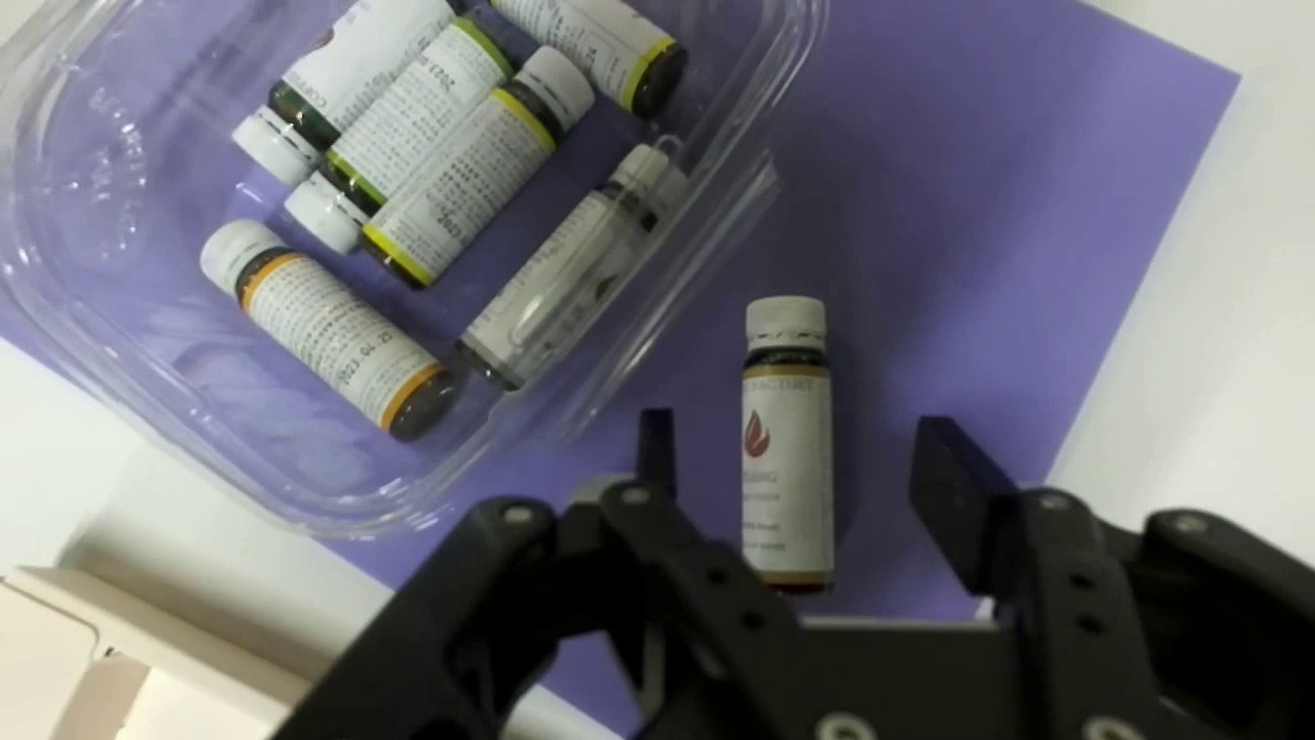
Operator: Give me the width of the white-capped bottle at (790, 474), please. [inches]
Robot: Just about 1.0 inches.
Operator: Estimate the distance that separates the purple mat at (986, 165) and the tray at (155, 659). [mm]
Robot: Just about 271 millimetres.
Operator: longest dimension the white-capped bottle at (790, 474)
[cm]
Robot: That's around 7.8 centimetres.
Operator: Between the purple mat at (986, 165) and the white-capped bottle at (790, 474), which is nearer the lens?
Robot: The white-capped bottle.
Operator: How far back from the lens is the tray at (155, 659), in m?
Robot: The depth is 0.197 metres.
